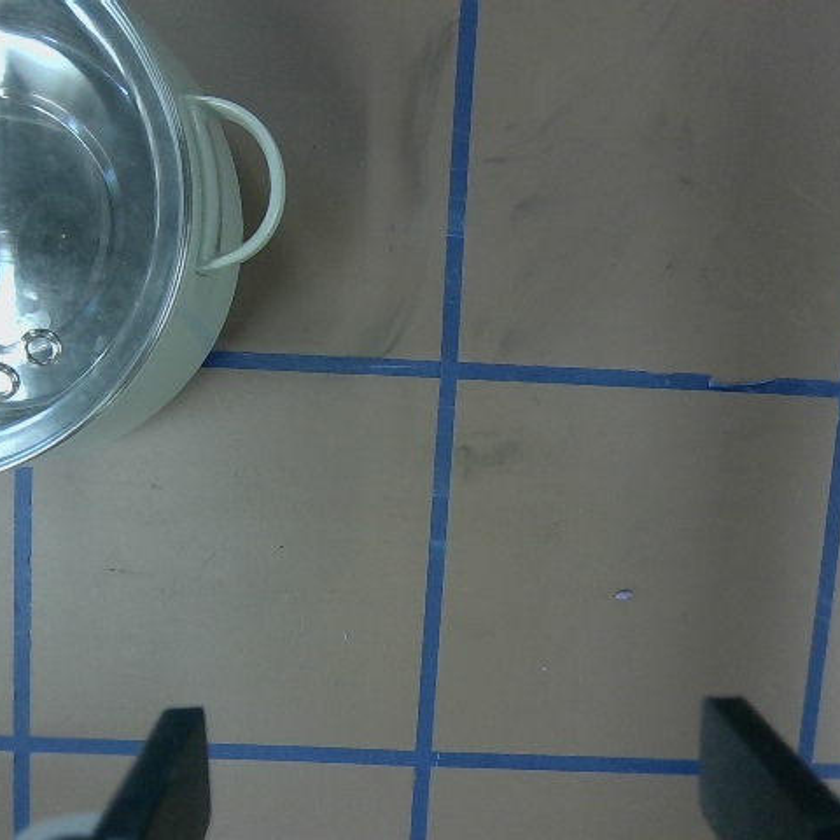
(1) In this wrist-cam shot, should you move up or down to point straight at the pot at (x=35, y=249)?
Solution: up
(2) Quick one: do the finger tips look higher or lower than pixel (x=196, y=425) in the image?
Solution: lower
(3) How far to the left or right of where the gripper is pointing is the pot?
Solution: left 166 mm
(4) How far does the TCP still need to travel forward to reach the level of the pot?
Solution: about 204 mm
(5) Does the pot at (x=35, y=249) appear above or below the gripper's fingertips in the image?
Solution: above
